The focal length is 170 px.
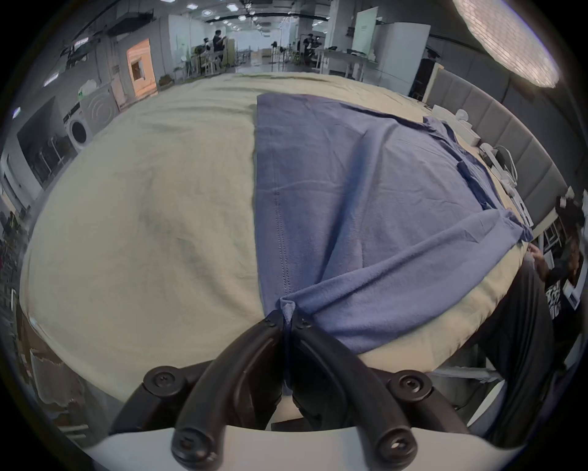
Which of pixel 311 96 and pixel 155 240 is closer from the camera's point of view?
pixel 155 240

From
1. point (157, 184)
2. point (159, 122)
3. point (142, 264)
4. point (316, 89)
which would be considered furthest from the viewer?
point (316, 89)

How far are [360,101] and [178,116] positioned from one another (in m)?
0.467

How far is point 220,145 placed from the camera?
0.187 meters

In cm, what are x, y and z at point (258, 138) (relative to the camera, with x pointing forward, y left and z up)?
(19.7, 4.5, 12.4)

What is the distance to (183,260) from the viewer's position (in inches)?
4.75

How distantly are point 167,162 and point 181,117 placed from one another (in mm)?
177

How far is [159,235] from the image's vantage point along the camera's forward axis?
5.00 inches

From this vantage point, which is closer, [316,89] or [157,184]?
[157,184]

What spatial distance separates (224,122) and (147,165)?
13.5 centimetres

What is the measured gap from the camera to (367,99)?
0.412 meters

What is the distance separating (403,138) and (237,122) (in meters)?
0.289

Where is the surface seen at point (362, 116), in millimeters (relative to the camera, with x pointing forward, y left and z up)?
(257, -127, 222)

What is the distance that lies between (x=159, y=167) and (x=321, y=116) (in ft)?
0.809

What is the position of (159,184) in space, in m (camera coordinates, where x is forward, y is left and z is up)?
(0.151, 0.151, 0.058)

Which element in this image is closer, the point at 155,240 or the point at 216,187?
the point at 155,240

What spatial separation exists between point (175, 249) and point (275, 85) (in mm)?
525

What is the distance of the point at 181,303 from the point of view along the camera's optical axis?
0.107 m

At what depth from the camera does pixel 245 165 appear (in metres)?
0.171

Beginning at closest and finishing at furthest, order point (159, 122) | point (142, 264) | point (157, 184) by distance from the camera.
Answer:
1. point (142, 264)
2. point (157, 184)
3. point (159, 122)

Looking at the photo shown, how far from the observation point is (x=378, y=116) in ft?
0.897

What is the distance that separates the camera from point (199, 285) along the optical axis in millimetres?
115

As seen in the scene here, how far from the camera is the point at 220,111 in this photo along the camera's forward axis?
252 mm
